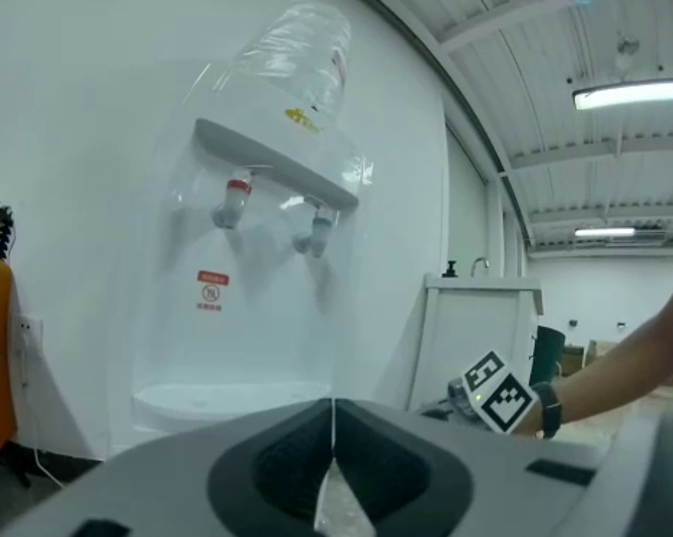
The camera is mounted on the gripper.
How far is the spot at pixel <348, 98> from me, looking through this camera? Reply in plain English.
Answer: In camera coordinates, the spot at pixel <348, 98> has a depth of 788 mm.
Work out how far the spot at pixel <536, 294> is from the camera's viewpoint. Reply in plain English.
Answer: The picture puts the spot at pixel <536, 294> at a depth of 663 mm.
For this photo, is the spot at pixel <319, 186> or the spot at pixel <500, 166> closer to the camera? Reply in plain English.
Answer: Between the spot at pixel <319, 186> and the spot at pixel <500, 166>, the one more in the foreground is the spot at pixel <319, 186>.
